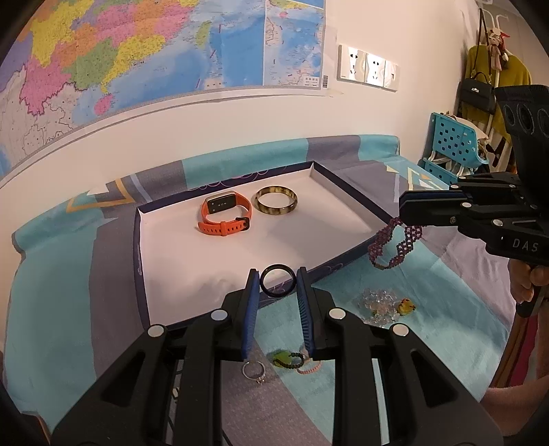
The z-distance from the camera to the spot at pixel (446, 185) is 39.5 cm.
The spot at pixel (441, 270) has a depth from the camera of 21.2 cm.
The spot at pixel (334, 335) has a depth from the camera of 7.1 cm.
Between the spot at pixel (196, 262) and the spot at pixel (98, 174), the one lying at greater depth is the spot at pixel (98, 174).
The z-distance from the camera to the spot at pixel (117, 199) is 28.3 cm.
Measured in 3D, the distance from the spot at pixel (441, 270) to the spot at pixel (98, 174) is 54.6 cm.
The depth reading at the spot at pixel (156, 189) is 31.5 cm.
